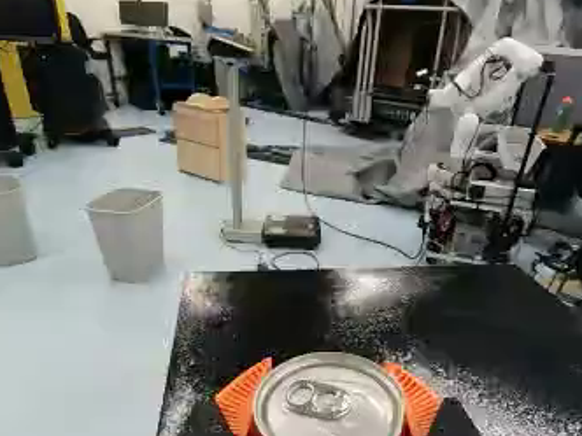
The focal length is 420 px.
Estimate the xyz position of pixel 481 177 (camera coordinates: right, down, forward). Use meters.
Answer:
(1.059, -0.221, 2.342)

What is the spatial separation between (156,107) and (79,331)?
18.936ft

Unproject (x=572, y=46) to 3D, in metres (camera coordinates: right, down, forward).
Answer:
(2.607, -1.570, 4.040)

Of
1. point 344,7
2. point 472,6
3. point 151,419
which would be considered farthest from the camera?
point 344,7

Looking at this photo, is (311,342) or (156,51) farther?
(156,51)

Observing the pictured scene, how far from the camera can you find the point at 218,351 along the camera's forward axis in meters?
0.398

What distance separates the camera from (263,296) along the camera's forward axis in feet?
1.616

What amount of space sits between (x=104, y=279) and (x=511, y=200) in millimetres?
2088

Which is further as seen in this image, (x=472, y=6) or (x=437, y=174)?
(x=472, y=6)

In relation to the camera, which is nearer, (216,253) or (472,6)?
(216,253)

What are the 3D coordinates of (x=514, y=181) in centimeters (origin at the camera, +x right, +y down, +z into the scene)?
(118.7, -19.5, 221.3)

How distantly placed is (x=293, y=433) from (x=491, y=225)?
2405 mm

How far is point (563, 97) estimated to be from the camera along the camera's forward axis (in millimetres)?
3107

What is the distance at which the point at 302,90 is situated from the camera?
8059 mm

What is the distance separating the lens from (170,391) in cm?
34.8

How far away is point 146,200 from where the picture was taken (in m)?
2.216

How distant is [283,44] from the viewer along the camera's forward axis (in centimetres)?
779.4

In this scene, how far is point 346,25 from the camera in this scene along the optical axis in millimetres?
8872

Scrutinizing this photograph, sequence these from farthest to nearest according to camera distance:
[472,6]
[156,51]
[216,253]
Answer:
[156,51] > [472,6] > [216,253]

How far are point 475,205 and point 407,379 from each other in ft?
7.457

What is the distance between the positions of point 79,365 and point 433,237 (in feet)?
6.191

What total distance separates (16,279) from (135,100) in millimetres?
5621

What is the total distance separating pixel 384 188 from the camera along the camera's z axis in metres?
3.360
